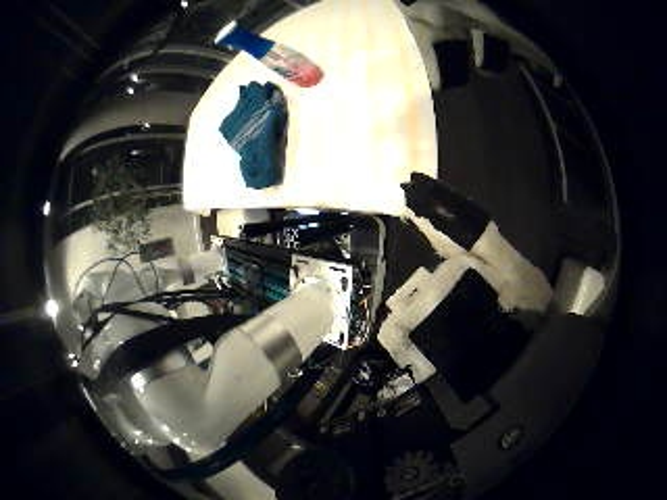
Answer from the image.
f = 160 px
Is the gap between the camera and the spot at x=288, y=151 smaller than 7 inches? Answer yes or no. no
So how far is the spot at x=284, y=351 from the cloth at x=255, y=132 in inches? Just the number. 20.2
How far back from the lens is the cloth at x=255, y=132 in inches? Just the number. 14.0
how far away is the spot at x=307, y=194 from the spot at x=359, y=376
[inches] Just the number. 49.6
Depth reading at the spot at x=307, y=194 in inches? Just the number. 13.7
